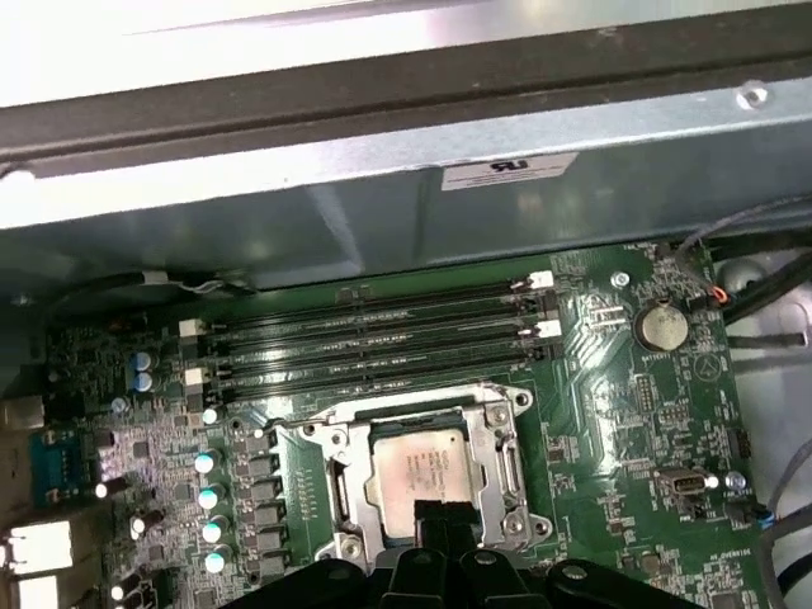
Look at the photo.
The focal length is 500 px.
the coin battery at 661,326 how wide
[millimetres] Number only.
23
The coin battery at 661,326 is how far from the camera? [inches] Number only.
8.6
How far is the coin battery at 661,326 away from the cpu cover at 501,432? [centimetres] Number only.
8.4
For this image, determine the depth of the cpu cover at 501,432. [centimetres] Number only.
21.5
